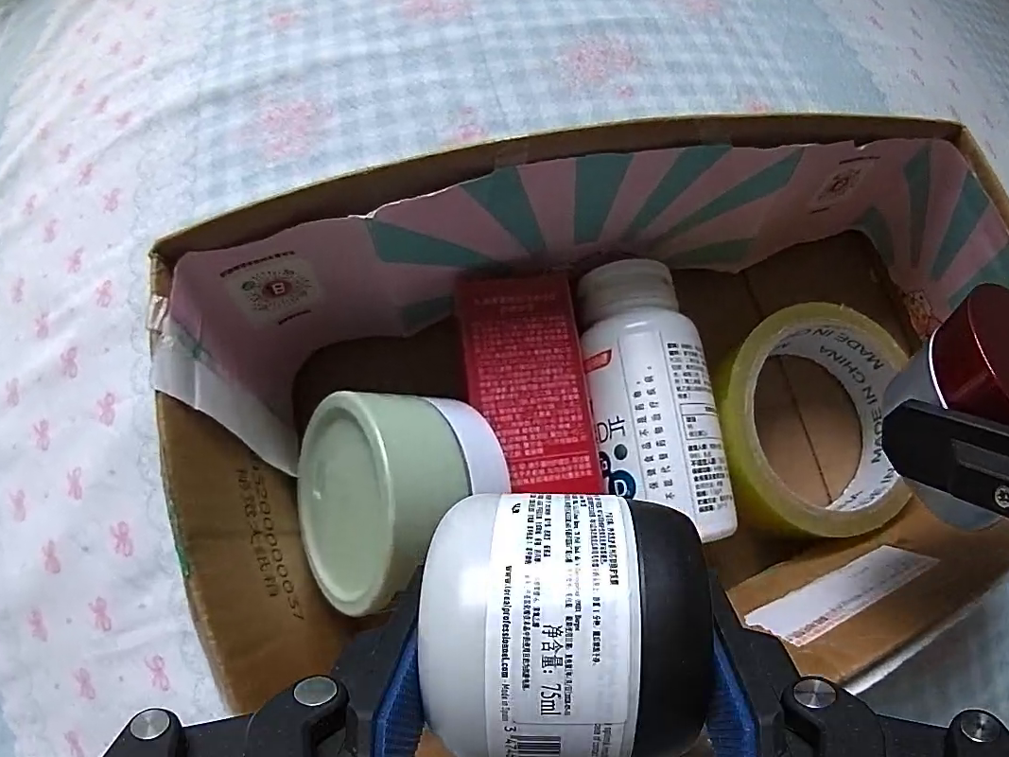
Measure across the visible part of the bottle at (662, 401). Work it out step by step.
True size ~ 4.3 cm
Edges: (593, 416), (712, 392)
Size in pixels = sqrt((712 - 593)**2 + (416 - 392)**2) = 121 px
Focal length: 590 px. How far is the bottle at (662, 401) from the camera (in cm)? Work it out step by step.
Depth = focal length * true size / size in pixels = 590 * 4.3 / 121 = 21.0 cm
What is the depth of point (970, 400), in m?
0.11
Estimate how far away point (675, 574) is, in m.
0.09
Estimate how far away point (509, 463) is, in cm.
18.8
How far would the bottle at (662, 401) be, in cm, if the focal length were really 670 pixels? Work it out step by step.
Depth = focal length * true size / size in pixels = 670 * 4.3 / 121 = 23.8 cm
